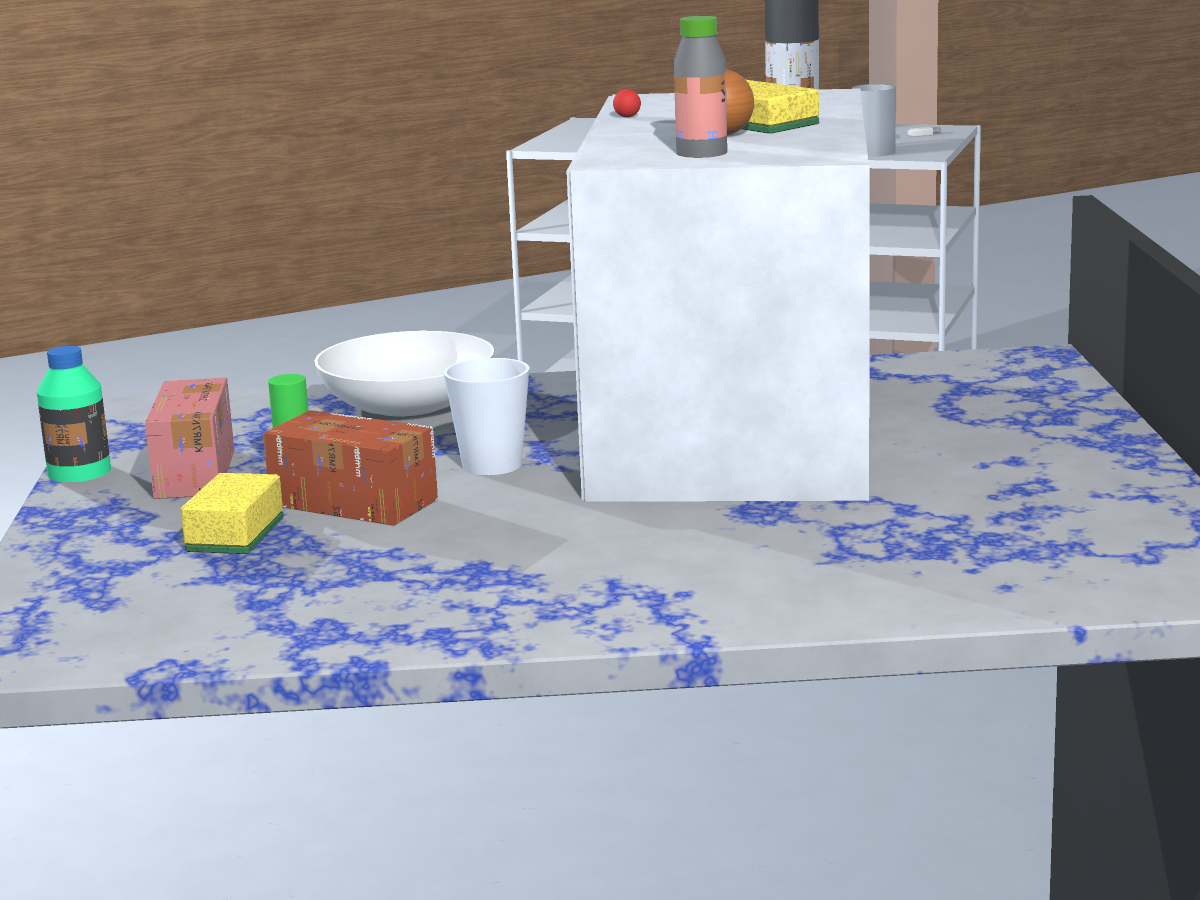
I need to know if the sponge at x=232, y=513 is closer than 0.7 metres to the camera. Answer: No
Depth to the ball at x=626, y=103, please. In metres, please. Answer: 1.90
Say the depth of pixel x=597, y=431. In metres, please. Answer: 1.76
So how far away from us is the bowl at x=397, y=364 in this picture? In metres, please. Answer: 2.12
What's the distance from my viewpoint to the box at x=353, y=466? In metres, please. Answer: 1.75
